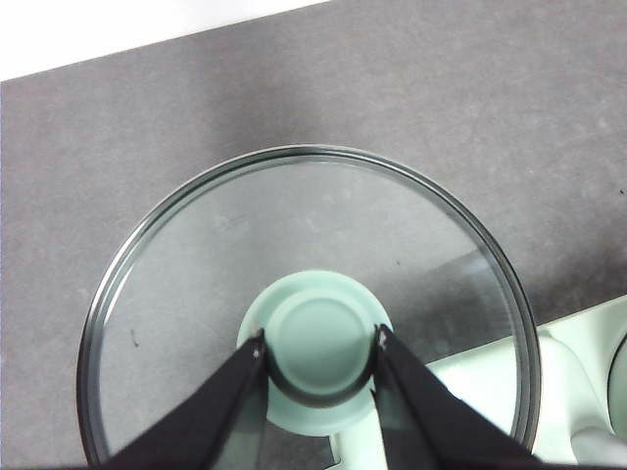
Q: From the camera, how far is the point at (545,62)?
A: 18.2 inches
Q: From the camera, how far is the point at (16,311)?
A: 14.6 inches
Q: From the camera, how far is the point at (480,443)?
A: 2.8 inches
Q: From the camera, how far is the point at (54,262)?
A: 15.1 inches
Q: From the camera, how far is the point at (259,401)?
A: 4.1 inches
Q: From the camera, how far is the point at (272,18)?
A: 18.5 inches
